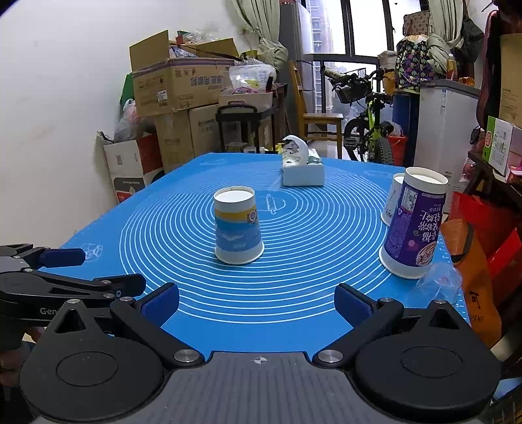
Which way should the gripper drift, left or right, to steer clear of the white cup near (387, 214)?
Answer:
left
Setting something down next to the white cup near (387, 214) but not between the white cup near (387, 214) and the paper cup near (240, 245), which side of the white cup near (387, 214) should it go, right or left?
Answer:
right
